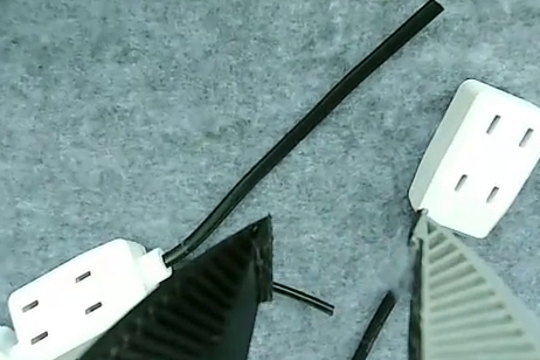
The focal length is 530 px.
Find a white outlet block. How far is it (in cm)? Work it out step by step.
Pixel: (491, 139)
Edge pixels: (434, 136), (524, 184)
Size in the image = √((524 - 434)² + (184 - 136)²) = 102 px
Real size ≈ 3.3 cm
Distance = focal length × real size / size in the image = 530 × 3.3 / 102 = 17.1 cm
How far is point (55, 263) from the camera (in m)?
0.205
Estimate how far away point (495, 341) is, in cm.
8.7
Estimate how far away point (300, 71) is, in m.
0.180
